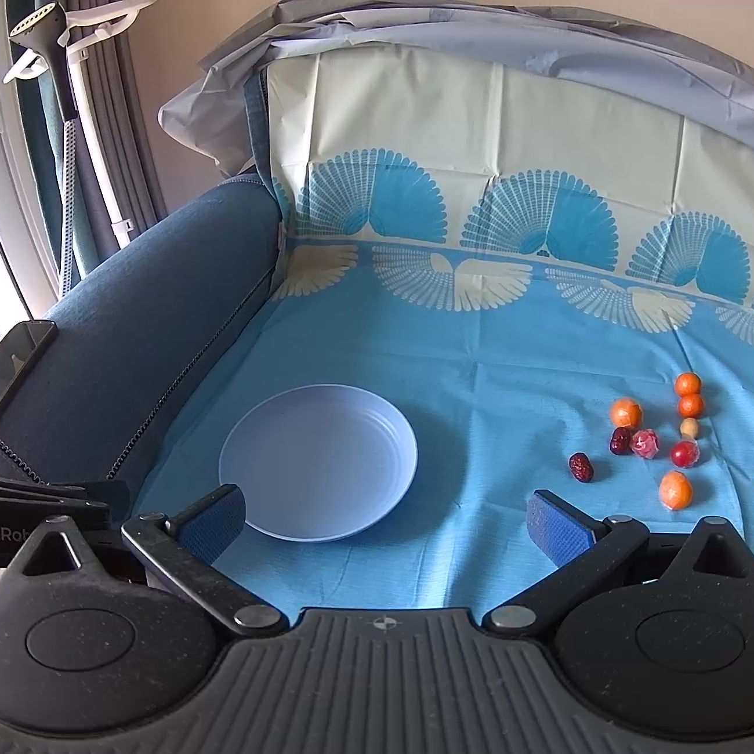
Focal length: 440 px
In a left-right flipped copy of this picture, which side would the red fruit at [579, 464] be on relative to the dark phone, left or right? left
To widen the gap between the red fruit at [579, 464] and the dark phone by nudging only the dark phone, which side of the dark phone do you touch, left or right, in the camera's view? right
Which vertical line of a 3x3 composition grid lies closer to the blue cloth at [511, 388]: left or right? right
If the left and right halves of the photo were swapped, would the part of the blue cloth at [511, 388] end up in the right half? no
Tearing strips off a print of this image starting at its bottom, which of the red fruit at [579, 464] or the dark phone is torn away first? the red fruit
